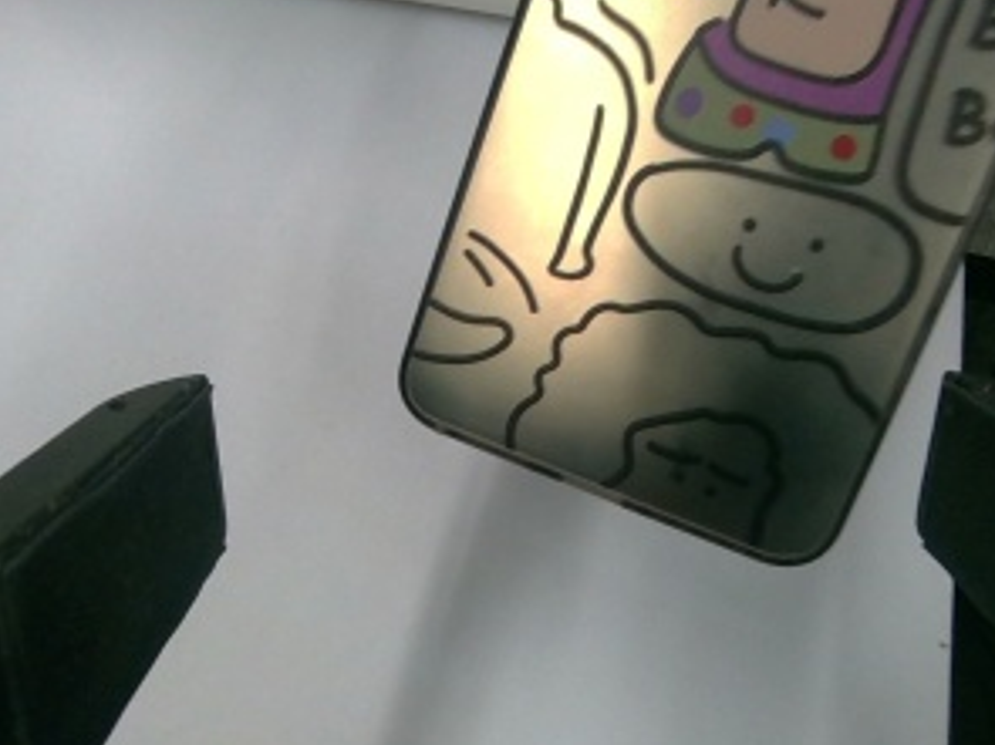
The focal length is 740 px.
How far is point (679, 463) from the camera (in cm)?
12.2
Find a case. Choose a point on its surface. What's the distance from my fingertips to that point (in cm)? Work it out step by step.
Where the fingertips would meet: at (555, 406), depth ≈ 11.4 cm
Case: at (689, 271), depth ≈ 11.9 cm
Forward = object depth - fingertip depth = 11.9 - 11.4 = 0.5 cm
Right of the fingertips ≈ 2.2 cm
Down from the fingertips ≈ -2.1 cm
Total distance = sqrt(forward^2 + right^2 + down^2) = sqrt(0.5^2 + 2.2^2 + (-2.1)^2) = 3.1 cm
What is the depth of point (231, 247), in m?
0.221
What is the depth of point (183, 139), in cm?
24.1
